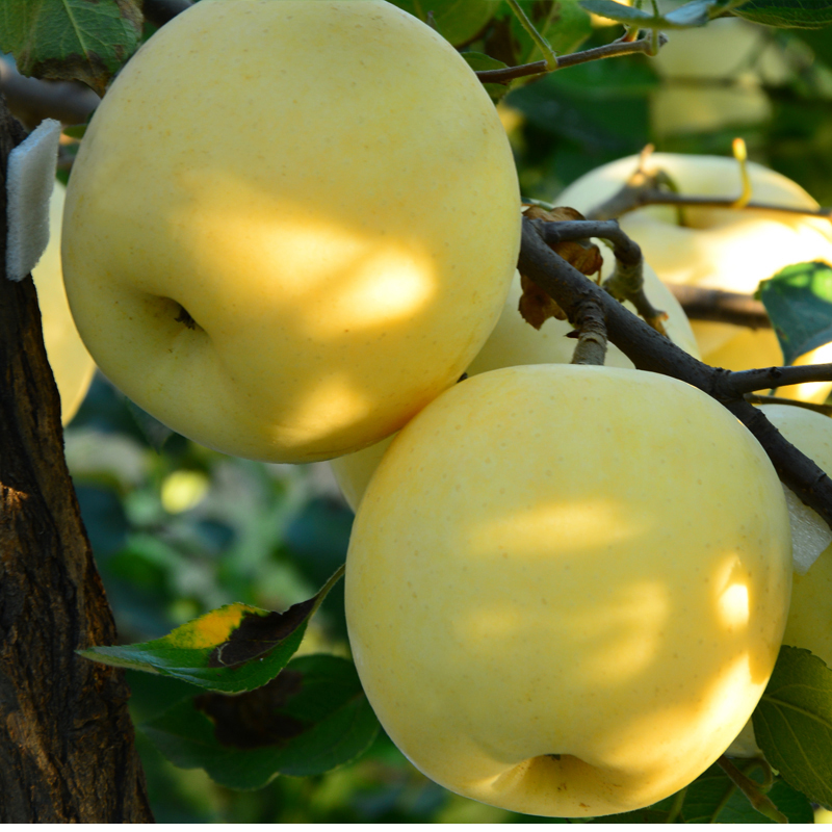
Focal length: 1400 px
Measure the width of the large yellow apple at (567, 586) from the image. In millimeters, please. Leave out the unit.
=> 81
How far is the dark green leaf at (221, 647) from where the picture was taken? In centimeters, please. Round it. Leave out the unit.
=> 29
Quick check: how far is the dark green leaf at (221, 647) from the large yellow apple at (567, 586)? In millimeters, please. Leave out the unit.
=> 78
